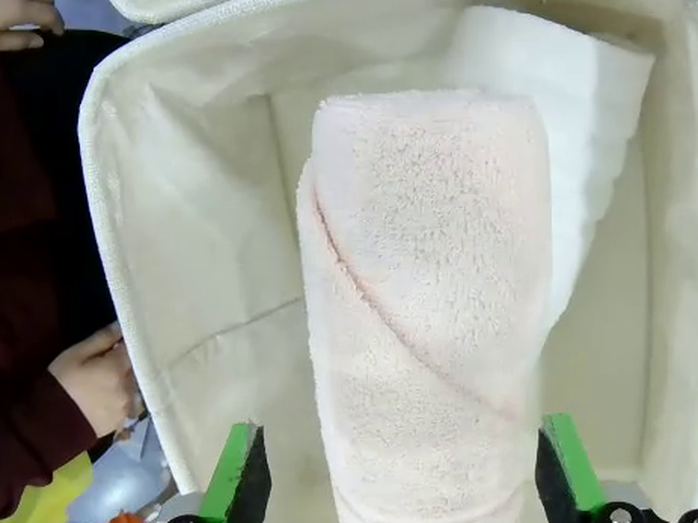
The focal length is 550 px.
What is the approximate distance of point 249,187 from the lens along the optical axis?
0.278 metres

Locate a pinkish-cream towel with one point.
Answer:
(425, 371)

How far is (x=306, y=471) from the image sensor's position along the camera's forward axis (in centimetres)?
32.1

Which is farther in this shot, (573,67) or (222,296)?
(222,296)

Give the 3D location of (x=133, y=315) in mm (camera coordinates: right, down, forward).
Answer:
(-89, 21, 214)

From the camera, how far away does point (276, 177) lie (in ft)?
0.981

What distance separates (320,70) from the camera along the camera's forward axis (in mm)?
261

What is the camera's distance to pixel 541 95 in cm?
17.9

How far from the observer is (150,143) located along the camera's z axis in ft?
0.717

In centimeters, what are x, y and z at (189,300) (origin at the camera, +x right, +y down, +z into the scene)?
(-7.3, 1.7, 24.3)

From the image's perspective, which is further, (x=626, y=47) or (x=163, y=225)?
(x=163, y=225)

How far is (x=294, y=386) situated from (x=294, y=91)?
6.64 inches

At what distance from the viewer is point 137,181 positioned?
215 mm

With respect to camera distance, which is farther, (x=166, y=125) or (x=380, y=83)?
(x=380, y=83)

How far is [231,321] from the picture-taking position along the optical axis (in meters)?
0.269

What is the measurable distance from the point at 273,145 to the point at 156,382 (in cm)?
14.3

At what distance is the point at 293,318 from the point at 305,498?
111mm

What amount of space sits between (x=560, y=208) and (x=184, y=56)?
153mm

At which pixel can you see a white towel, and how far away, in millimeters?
[599,128], 184 millimeters
